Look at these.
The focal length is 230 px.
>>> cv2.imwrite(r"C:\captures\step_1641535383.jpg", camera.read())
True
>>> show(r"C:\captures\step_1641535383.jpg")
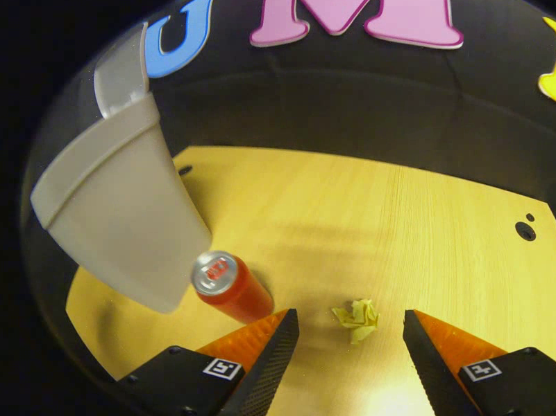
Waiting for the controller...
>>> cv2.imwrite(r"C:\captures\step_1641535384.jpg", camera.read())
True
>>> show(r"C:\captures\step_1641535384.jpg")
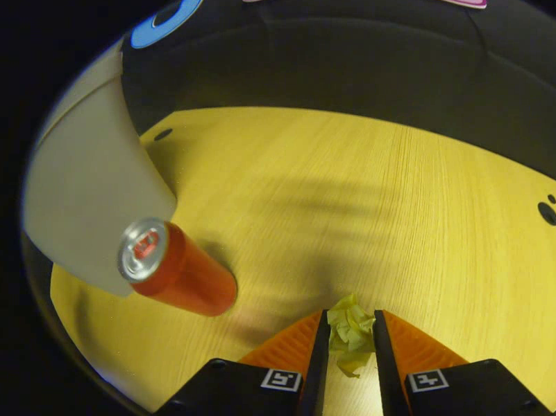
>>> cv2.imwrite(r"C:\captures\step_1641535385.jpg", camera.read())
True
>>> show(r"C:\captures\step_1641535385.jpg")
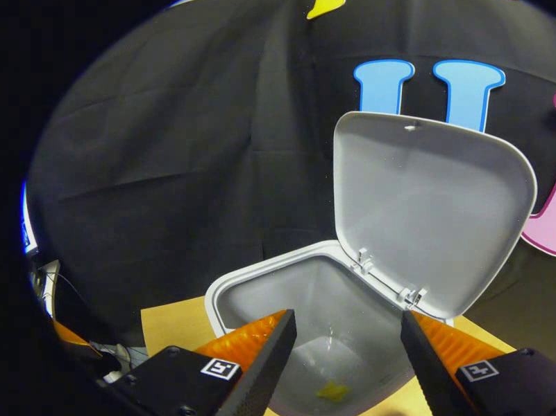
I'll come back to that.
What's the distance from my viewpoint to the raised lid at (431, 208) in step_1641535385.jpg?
The raised lid at (431, 208) in step_1641535385.jpg has a depth from the camera of 13.2 cm.
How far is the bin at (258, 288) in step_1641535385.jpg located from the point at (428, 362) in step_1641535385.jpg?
The straight-line distance between the bin at (258, 288) in step_1641535385.jpg and the point at (428, 362) in step_1641535385.jpg is 20.6 cm.
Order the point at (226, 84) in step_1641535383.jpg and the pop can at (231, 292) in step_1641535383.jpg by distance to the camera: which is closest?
Depth-wise, of the point at (226, 84) in step_1641535383.jpg and the pop can at (231, 292) in step_1641535383.jpg, the nearer is the pop can at (231, 292) in step_1641535383.jpg.
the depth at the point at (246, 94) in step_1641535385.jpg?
The point at (246, 94) in step_1641535385.jpg sits 63.4 cm from the camera.
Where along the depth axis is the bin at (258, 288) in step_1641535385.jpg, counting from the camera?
Measured from the camera, the bin at (258, 288) in step_1641535385.jpg is 24.4 cm away.
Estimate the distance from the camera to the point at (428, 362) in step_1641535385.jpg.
Measured from the camera, the point at (428, 362) in step_1641535385.jpg is 5.9 cm away.
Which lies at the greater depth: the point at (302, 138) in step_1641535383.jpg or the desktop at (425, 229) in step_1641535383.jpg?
Checking the point at (302, 138) in step_1641535383.jpg against the desktop at (425, 229) in step_1641535383.jpg, the farther from the camera turns out to be the point at (302, 138) in step_1641535383.jpg.
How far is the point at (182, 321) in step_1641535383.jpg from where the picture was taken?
The point at (182, 321) in step_1641535383.jpg lies at roughly 28.8 cm from the camera.
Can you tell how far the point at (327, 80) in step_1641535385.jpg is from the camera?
From where the picture was taken, the point at (327, 80) in step_1641535385.jpg is about 49.9 cm away.
